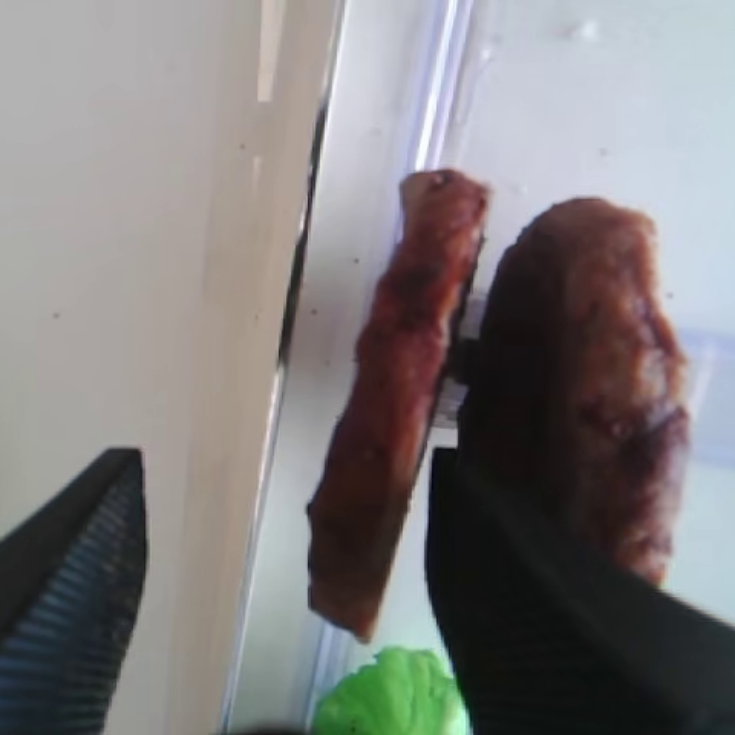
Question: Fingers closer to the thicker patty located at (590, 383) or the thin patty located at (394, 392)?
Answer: The thin patty.

